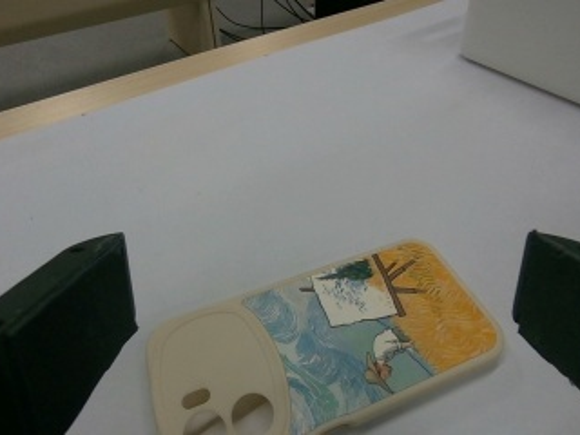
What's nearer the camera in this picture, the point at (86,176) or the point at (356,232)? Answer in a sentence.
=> Of the point at (86,176) and the point at (356,232), the lower depth value goes to the point at (356,232).
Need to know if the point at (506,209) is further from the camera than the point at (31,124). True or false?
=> False
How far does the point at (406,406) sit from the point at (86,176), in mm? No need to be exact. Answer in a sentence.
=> The 3D distance between the point at (86,176) and the point at (406,406) comes to 269 mm.
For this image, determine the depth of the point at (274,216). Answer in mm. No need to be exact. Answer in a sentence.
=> The point at (274,216) is at a depth of 268 mm.
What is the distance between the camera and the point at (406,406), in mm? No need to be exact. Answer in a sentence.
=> Relative to the camera, the point at (406,406) sits at a depth of 181 mm.
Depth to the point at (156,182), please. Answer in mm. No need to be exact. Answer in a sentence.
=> The point at (156,182) is at a depth of 295 mm.
